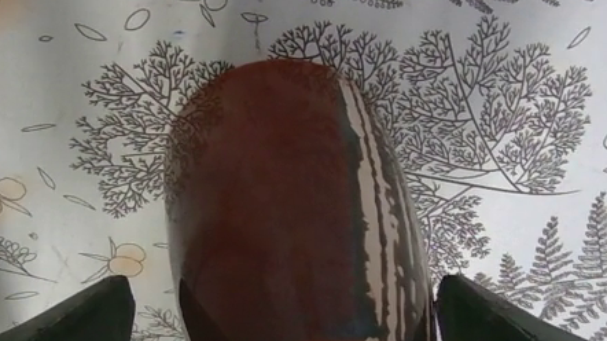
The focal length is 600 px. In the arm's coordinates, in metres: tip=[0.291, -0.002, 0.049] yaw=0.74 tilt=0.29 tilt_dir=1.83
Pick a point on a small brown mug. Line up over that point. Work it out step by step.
Small brown mug: at (295, 239)
Going straight down, the gripper lands at: (283, 284)
Error right in the image ≈ 0.000 m
Error up in the image ≈ 0.031 m
Image right, in the arm's axes = (cos(yaw), sin(yaw)) = (cos(0.74), sin(0.74)) = (0.738, 0.674)
Image up, in the arm's axes = (-sin(yaw), cos(yaw)) = (-0.674, 0.738)
Move = error right · image right + error up · image up = 0.000 · (0.738, 0.674) + 0.031 · (-0.674, 0.738) = (-0.021, 0.023) m
New position = tip + move = (0.291, -0.002) + (-0.021, 0.023) = (0.270, 0.021) m
Distance to move = √((-0.021)² + 0.023²) = 0.031 m
Lined up already (within 0.02 m)? 0.031 ≥ 0.02, so no
